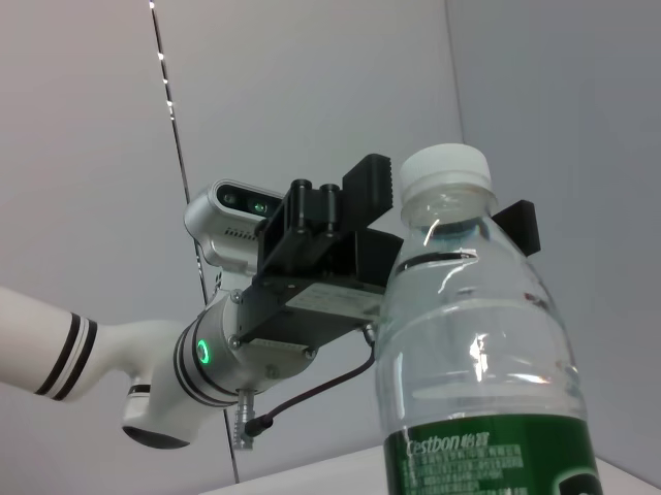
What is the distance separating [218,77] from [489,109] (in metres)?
0.325

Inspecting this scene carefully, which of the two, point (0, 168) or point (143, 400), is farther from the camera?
point (0, 168)

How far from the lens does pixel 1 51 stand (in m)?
0.678

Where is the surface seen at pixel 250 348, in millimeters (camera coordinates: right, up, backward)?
(-46, -52, -332)

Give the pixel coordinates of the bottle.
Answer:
(480,392)

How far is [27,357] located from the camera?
391mm

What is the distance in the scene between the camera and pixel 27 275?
2.276ft

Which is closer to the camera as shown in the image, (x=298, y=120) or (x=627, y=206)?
(x=627, y=206)

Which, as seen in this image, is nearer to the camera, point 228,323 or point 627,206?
point 228,323

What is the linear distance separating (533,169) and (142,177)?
17.41 inches

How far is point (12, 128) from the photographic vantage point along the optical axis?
2.247 ft

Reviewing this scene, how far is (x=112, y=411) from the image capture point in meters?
0.723

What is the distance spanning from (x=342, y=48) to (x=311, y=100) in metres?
0.076

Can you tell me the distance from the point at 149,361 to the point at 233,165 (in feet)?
1.246

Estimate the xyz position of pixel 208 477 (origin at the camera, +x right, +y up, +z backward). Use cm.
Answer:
(-15.5, -27.5, -75.8)

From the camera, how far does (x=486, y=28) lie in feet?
2.416

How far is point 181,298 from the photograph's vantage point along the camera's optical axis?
73.8 centimetres

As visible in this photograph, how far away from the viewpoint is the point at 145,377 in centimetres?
40.8
